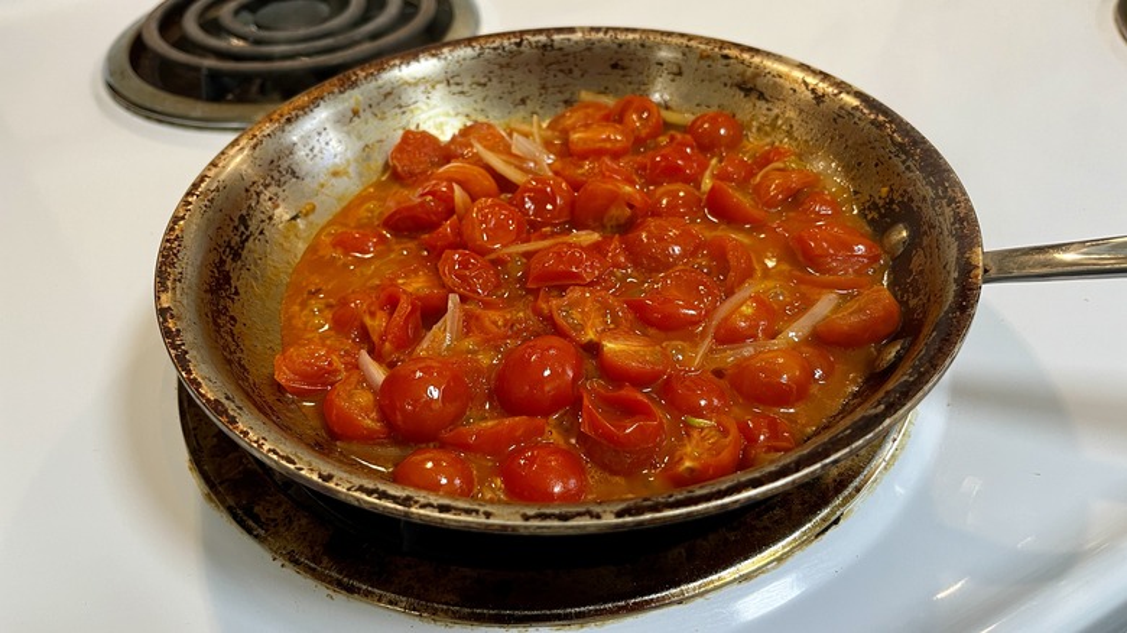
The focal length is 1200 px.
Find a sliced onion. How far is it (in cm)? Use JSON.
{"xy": [549, 242], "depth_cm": 38.0}
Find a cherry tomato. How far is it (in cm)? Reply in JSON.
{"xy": [494, 435], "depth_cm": 31.9}
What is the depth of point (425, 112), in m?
0.443
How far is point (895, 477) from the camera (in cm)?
32.0
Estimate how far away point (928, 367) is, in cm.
28.8
